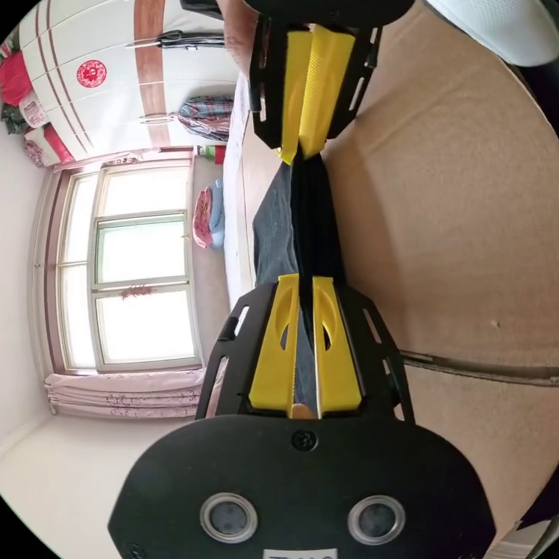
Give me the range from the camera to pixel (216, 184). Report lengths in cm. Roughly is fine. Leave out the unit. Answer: 302
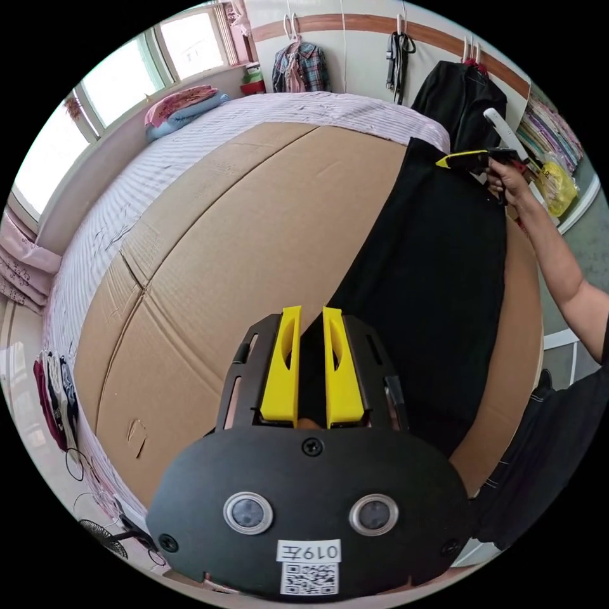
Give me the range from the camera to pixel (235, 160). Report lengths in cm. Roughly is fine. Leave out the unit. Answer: 48
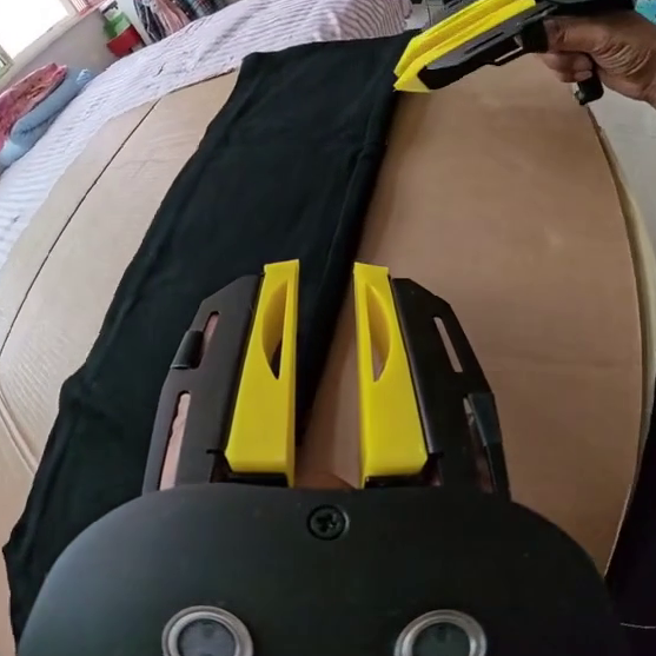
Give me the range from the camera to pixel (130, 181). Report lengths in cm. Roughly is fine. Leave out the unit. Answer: 58
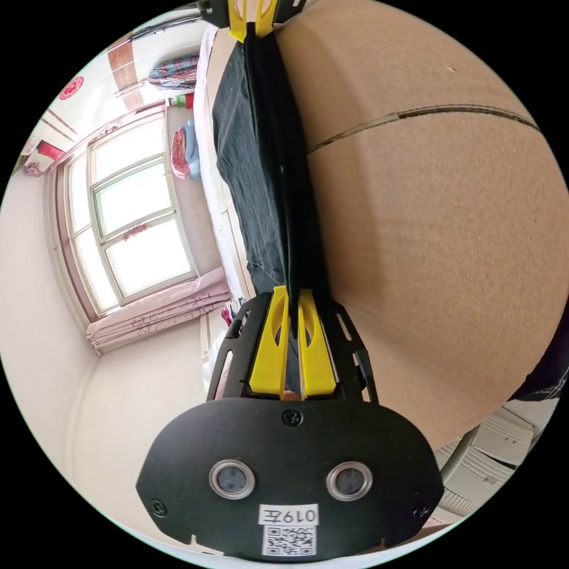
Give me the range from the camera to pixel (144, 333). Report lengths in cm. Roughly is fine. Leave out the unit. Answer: 285
